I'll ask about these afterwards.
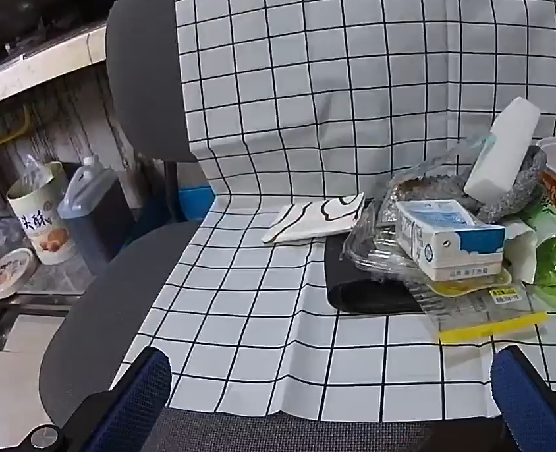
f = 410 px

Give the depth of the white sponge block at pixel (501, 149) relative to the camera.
338 mm

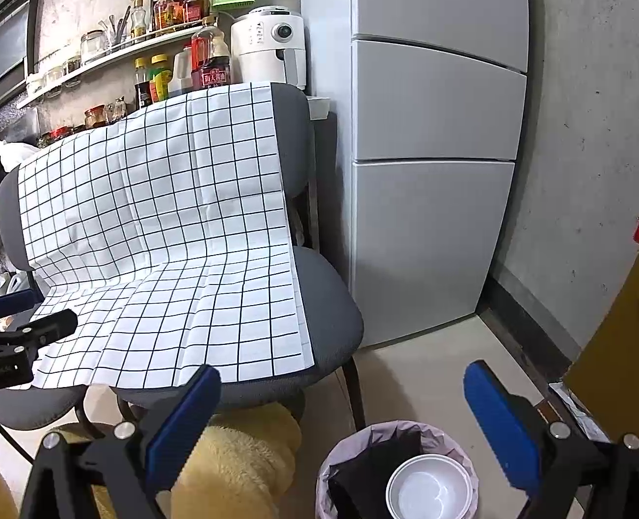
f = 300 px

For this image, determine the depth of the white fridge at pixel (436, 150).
629 mm

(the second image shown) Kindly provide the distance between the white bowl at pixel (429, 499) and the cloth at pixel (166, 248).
733 mm

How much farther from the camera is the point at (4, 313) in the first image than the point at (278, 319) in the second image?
780 mm

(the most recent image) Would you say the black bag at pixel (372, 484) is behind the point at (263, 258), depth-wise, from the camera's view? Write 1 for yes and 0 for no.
0

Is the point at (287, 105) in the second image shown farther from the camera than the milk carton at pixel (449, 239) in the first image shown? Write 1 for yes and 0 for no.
1

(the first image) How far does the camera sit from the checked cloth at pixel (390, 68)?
443 mm

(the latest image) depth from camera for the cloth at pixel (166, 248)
619 mm

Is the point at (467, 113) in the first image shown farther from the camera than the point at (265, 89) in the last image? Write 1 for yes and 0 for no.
0

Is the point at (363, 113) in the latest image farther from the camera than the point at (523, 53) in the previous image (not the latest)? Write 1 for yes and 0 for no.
1

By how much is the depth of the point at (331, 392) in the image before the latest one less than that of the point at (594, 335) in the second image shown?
215 mm

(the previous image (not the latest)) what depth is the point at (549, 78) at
416 mm

